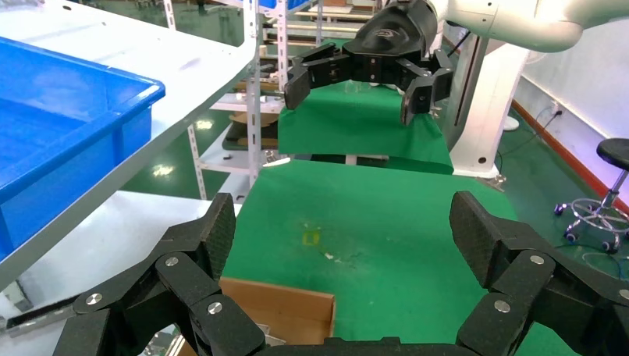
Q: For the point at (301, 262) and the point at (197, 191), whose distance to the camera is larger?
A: It's the point at (197, 191).
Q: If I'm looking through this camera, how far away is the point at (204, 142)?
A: Estimated at 2.59m.
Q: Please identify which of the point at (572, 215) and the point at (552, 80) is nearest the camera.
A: That's the point at (572, 215).
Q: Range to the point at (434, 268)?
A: That's 0.61m.
